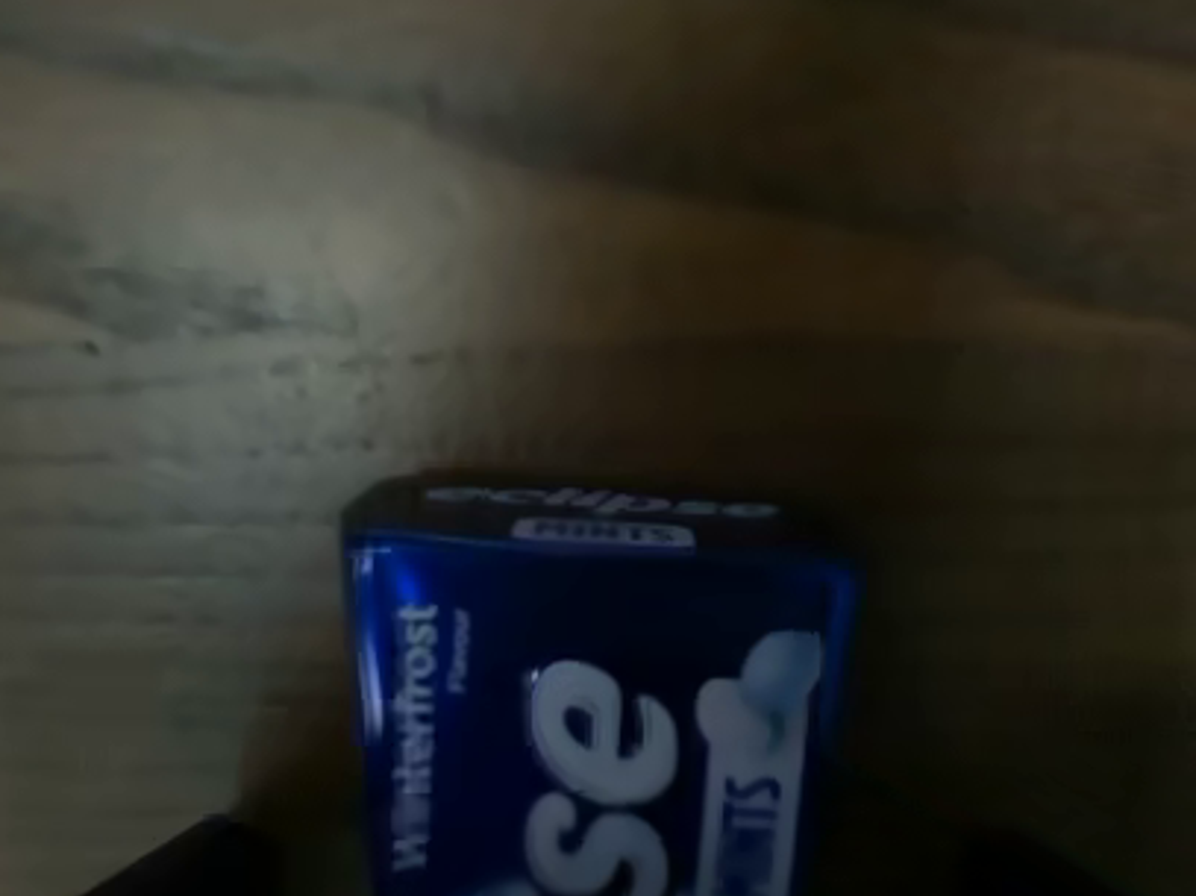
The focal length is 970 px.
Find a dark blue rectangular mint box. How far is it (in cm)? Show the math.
Position in the image: (600, 771)
Edges: (368, 763), (821, 763)
Apparent size = 821 - 368 = 453 px
Real size ~ 3.2 cm
Distance from the camera = focal length * real size / apparent size = 970 * 3.2 / 453 = 6.9 cm
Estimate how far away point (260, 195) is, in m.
0.08
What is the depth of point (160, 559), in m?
0.09
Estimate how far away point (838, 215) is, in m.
0.08
